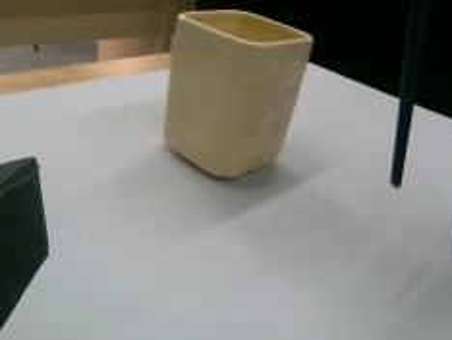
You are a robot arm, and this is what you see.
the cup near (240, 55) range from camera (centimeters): 27.7
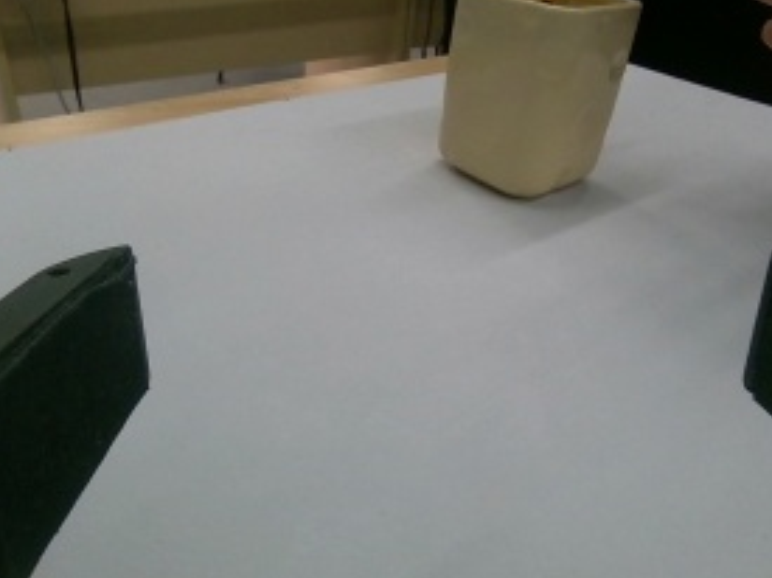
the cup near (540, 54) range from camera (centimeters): 31.9
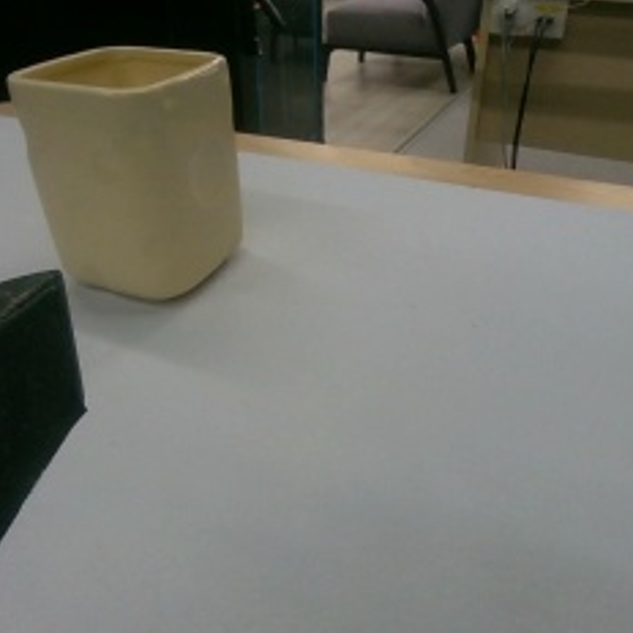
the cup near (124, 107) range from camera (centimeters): 25.2
